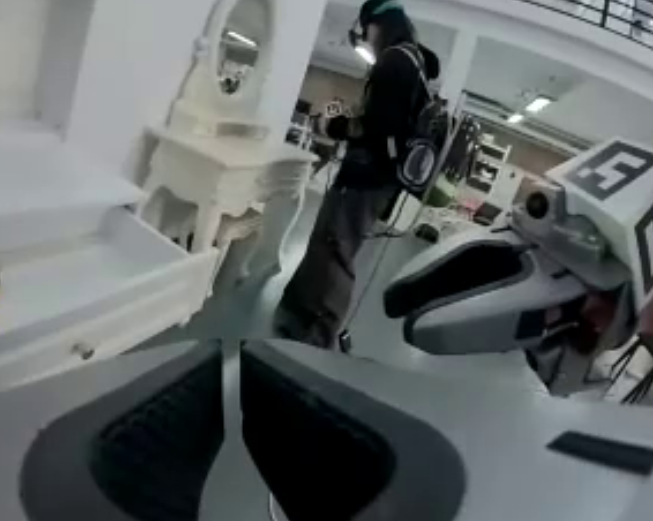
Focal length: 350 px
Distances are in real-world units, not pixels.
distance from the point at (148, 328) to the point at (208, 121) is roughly 113 cm
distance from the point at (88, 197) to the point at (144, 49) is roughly 84 cm
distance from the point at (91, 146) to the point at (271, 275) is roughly 136 cm
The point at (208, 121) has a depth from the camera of 138 cm.
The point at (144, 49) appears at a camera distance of 101 cm.
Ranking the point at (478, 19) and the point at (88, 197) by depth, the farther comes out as the point at (478, 19).
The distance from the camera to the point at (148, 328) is 54 cm.
